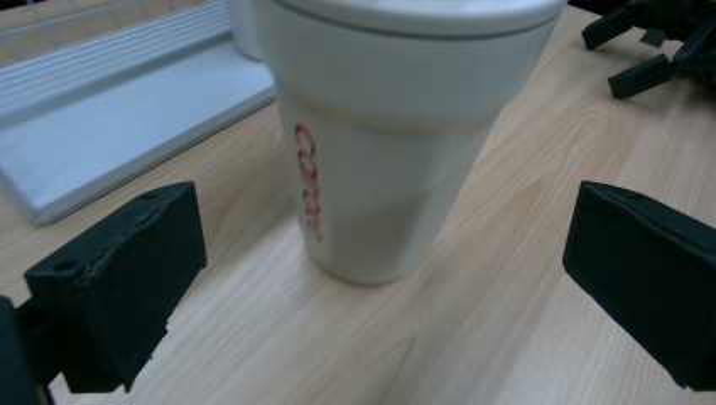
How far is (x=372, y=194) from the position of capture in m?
0.132

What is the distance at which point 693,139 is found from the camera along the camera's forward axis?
29.0 cm

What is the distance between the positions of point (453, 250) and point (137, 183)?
190 mm

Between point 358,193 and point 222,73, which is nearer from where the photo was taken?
point 358,193

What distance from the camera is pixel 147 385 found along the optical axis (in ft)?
0.496

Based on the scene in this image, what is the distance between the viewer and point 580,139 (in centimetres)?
28.3

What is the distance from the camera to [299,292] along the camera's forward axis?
7.17 inches

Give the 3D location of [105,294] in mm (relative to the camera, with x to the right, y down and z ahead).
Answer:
(-38, 14, 55)

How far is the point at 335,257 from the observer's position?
0.570 ft

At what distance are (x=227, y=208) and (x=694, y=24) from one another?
40.9 centimetres

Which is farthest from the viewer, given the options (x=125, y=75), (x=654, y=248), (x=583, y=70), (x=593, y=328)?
(x=583, y=70)

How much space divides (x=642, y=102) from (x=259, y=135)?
0.331 m

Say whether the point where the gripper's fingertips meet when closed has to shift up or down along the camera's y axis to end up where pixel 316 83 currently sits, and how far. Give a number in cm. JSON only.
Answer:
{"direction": "up", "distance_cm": 3.5}

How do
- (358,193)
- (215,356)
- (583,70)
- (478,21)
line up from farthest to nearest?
(583,70)
(215,356)
(358,193)
(478,21)

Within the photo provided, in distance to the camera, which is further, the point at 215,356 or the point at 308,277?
the point at 308,277

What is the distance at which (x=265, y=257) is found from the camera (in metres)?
0.194

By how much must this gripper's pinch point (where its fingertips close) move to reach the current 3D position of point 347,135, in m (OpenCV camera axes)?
(-0.013, -0.023, 0.002)

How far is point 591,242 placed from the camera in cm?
7.6

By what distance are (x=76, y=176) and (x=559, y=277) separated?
0.891 feet

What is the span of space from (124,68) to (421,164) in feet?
0.850

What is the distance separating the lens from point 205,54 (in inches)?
11.40

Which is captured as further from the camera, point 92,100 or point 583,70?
point 583,70

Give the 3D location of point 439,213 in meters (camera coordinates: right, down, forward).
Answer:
(0.035, 0.005, 0.158)

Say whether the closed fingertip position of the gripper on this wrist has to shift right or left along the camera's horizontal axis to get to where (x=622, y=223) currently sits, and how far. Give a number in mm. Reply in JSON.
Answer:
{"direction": "right", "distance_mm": 40}

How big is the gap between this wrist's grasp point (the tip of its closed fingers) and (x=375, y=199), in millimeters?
23

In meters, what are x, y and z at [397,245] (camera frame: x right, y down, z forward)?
(0.017, 0.019, 0.162)

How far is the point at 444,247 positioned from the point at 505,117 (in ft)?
0.468
